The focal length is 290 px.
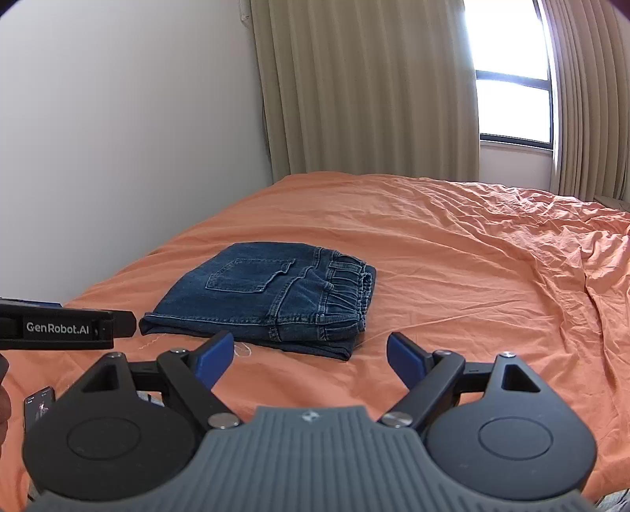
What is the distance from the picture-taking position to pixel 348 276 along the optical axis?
0.457m

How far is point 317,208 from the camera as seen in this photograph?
84.9 cm

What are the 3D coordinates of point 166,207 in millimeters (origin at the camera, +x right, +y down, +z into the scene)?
(-688, -266, 1242)

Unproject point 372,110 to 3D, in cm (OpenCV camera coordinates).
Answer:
(36.2, -92.5, 156.5)

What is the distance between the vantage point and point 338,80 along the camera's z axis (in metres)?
1.557

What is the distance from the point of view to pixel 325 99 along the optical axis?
1648mm

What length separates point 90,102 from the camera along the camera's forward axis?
76.0 cm

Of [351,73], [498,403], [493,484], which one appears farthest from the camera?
[351,73]

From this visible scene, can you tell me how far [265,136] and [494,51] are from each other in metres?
1.741

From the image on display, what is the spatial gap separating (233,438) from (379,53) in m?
1.890

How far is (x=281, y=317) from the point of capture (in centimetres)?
37.9

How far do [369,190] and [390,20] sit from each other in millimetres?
1247

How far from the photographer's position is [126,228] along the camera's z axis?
1.055m

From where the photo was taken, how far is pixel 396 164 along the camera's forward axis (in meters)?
1.661

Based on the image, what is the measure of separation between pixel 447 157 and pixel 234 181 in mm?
1292

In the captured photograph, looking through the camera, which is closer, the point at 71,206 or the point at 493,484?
the point at 493,484

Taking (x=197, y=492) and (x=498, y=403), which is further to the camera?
(x=498, y=403)

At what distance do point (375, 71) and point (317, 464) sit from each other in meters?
1.868

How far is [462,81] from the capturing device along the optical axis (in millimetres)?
1267

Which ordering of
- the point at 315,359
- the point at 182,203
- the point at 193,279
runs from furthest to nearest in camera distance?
the point at 182,203, the point at 193,279, the point at 315,359

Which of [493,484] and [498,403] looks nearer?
[493,484]

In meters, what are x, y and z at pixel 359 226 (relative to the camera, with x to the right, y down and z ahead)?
(0.114, -0.091, 0.705)

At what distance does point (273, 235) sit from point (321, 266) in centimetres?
22.9
